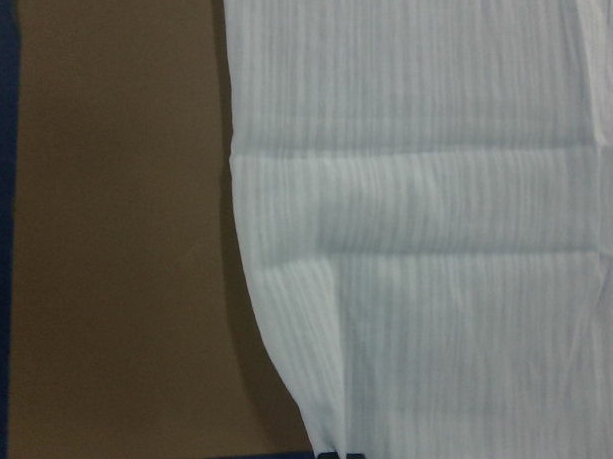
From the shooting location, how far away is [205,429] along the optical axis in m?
0.166

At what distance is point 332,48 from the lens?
0.186 m

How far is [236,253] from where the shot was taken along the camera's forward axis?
0.174m

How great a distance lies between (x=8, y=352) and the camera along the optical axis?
16.3cm

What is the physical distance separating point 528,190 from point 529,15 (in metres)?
0.075

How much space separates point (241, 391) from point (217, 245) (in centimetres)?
5.4

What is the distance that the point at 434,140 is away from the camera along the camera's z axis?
186 mm

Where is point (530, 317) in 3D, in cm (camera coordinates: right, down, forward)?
(8.8, 3.4, 18.2)

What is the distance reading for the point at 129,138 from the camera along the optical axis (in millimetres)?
175

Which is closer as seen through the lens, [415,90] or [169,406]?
[169,406]

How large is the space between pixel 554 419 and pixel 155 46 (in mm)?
210

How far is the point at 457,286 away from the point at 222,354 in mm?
93

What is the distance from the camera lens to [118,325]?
0.550ft

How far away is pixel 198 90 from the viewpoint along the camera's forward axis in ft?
0.588

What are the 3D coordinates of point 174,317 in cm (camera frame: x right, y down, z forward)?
(-4.8, 3.2, 17.0)

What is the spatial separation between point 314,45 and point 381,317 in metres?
0.109

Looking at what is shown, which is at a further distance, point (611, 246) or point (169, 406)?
point (611, 246)

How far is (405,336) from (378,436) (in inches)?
1.48

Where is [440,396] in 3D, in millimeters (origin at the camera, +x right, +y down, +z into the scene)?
(51, 63, 175)

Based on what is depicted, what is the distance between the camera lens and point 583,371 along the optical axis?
0.183 meters
